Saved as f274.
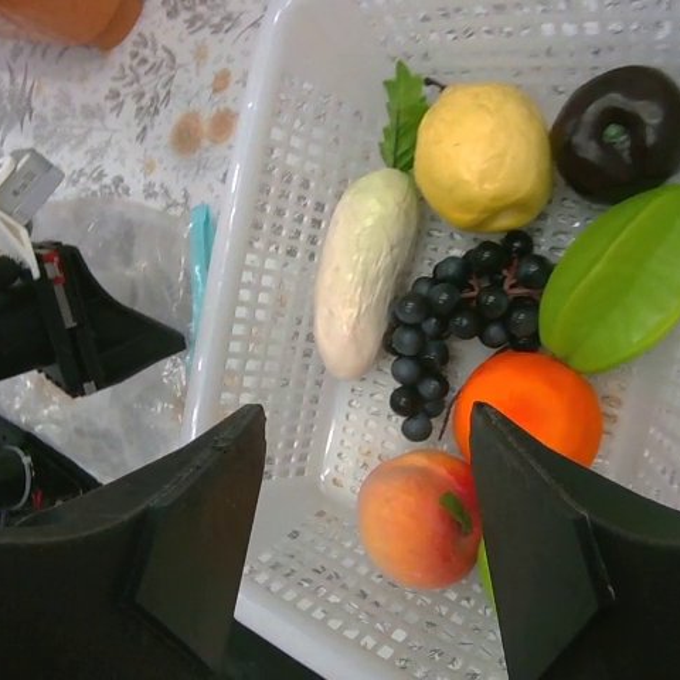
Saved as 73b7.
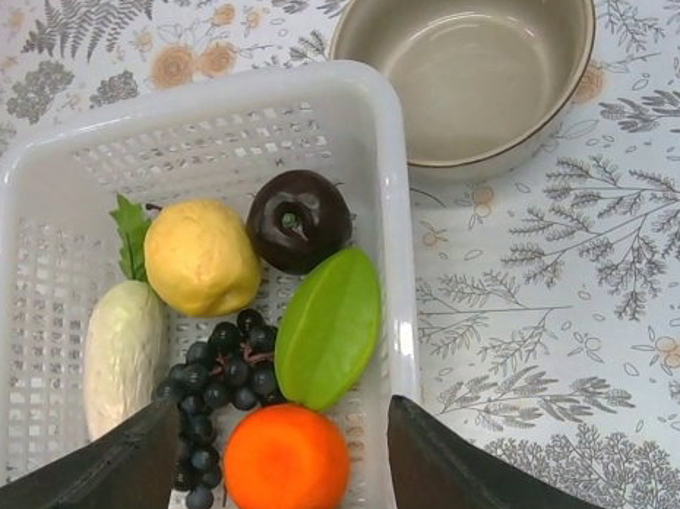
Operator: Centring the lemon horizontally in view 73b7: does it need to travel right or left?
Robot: right
